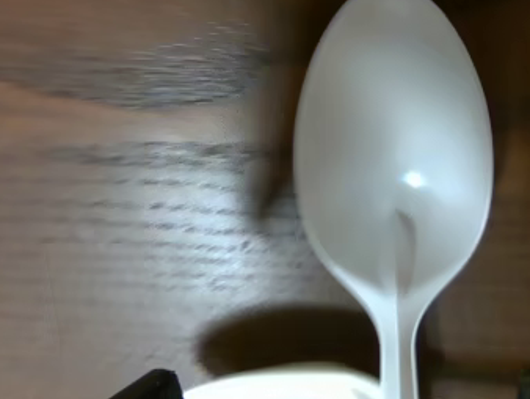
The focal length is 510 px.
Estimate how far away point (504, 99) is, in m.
0.099
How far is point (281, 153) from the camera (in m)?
0.108
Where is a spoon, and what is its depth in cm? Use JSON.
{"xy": [392, 148], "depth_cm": 9.4}
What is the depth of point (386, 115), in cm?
9.2
